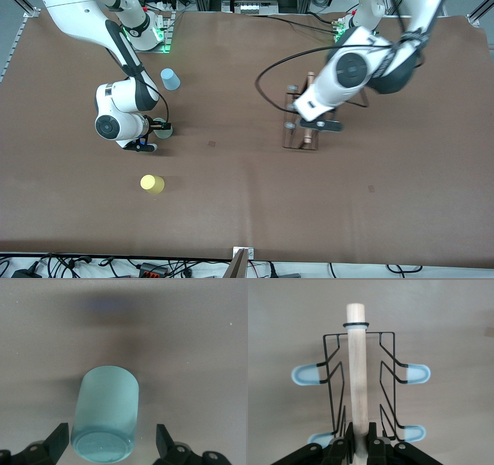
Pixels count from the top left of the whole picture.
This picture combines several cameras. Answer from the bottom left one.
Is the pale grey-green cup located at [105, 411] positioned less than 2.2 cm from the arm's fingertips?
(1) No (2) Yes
(1) No
